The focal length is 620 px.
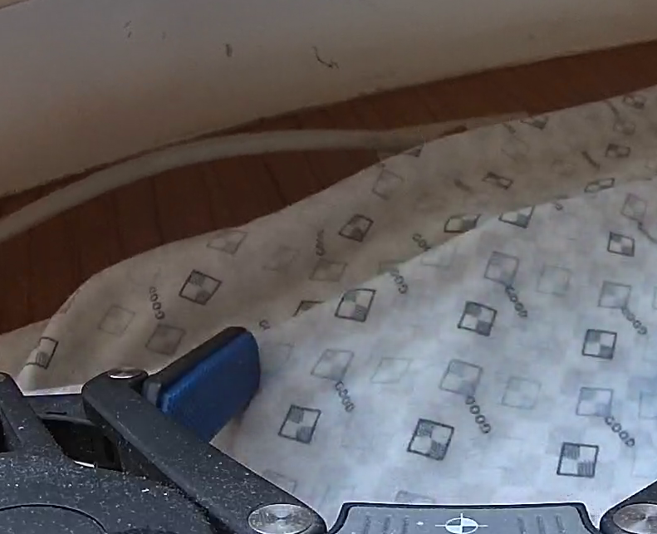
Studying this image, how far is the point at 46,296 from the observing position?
0.190m

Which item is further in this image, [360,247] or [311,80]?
[311,80]

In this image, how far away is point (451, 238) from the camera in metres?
0.180

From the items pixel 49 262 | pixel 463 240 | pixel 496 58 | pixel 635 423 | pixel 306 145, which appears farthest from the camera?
pixel 496 58

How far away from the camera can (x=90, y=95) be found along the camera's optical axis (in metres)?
0.217

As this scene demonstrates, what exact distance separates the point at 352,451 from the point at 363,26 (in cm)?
16.9

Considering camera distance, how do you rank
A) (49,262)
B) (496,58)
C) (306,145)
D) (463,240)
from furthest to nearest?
(496,58)
(306,145)
(49,262)
(463,240)

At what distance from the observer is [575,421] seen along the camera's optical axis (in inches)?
5.31

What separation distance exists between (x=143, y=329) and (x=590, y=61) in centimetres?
23.9

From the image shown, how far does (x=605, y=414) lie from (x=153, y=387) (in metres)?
0.100

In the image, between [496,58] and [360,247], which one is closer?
[360,247]

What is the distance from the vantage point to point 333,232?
18.9 centimetres

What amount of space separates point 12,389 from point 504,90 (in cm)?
23.0

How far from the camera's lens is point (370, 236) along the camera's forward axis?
0.620ft

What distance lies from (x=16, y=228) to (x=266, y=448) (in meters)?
0.135

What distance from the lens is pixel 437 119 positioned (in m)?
0.244

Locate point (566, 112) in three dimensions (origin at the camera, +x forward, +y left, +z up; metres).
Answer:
(0.225, -0.092, 0.060)

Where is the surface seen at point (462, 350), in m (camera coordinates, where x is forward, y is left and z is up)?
(0.151, -0.033, -0.021)

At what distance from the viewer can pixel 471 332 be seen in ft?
0.507

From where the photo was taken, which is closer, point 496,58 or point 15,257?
point 15,257

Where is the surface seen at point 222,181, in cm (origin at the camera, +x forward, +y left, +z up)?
(22.5, 3.9, 3.0)

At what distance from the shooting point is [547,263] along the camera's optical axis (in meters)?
0.167

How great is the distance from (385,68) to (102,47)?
0.118 m
